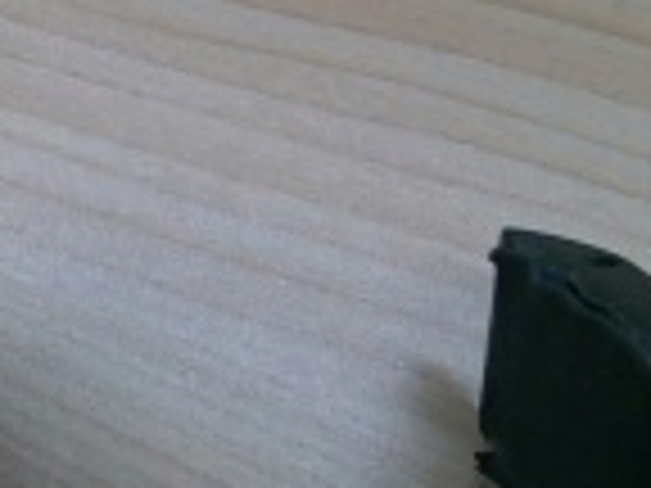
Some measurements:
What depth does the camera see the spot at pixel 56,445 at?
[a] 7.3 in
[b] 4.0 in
b
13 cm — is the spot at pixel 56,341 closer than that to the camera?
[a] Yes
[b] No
a
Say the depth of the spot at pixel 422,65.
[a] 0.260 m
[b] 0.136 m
b
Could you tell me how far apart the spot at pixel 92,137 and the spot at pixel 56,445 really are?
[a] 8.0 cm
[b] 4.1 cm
b
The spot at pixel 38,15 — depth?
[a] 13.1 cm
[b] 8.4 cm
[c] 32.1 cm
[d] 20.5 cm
a
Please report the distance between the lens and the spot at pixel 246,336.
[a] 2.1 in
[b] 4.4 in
b
